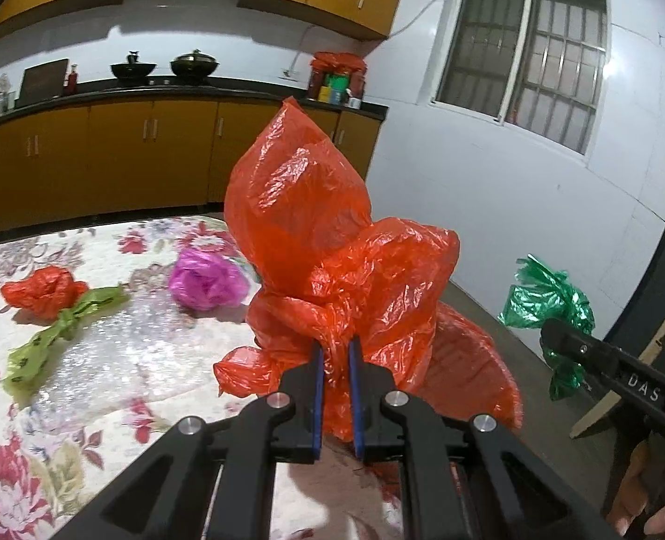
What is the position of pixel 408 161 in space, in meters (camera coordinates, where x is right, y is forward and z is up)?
(0.505, 1.774, 0.726)

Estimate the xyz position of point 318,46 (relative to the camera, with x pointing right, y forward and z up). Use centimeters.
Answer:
(-12.4, 180.4, 181.8)

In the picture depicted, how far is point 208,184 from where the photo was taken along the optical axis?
5.107 feet

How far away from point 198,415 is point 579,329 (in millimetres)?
295

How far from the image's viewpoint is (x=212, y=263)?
0.896ft

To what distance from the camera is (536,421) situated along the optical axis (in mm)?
802

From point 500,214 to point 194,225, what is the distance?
1422mm

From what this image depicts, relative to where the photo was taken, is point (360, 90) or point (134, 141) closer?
point (134, 141)

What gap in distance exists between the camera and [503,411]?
0.285 m

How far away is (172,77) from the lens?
128.8cm

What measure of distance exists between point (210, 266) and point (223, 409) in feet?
0.464

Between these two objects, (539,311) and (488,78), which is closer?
(539,311)

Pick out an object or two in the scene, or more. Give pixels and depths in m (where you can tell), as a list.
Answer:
- light green bag (53, 339)
- wooden stool (599, 415)
- purple bag (207, 280): 0.284 m
- basket (473, 357): 0.381 m
- large crumpled red plastic bag (319, 231): 0.128 m
- floral tablecloth (25, 474)

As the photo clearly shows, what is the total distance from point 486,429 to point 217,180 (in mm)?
1777

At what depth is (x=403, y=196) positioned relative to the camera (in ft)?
6.076

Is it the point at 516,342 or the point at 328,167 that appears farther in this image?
the point at 516,342

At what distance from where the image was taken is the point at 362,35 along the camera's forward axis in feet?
5.681

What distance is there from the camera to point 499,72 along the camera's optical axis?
1262mm
